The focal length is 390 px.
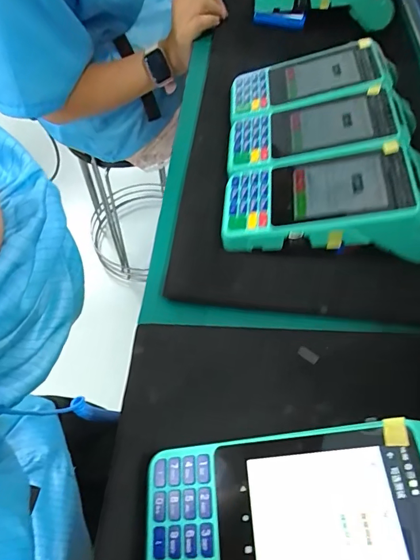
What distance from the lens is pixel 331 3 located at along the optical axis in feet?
1.553

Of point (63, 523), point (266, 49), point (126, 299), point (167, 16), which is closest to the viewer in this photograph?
point (63, 523)

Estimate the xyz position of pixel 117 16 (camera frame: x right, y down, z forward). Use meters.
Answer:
(-0.130, -0.369, 0.552)

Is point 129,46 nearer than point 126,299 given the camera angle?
Yes

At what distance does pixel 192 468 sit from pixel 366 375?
13.4cm

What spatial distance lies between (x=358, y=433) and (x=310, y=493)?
0.037 metres

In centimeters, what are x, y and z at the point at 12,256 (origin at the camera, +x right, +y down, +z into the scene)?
(-7.4, -0.9, 14.8)

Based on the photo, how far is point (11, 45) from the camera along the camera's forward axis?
48.7 cm

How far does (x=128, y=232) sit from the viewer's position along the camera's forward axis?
1.421 m

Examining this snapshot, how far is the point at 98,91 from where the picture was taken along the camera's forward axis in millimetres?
644

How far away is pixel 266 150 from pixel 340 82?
0.102 m

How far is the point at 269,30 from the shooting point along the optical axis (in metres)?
0.472

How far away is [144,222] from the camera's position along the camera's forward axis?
1.412 m

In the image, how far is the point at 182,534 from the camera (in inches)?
7.76

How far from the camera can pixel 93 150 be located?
74.2cm

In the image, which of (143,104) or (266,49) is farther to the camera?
(143,104)

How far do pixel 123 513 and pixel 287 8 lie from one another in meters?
0.553

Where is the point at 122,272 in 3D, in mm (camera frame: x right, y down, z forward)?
(-266, -24, 1200)

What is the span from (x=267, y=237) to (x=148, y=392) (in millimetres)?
141

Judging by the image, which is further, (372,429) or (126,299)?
(126,299)

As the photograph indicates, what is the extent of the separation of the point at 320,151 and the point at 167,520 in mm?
279

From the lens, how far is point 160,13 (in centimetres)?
66.2

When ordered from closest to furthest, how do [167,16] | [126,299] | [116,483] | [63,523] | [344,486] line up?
[344,486] < [116,483] < [63,523] < [167,16] < [126,299]
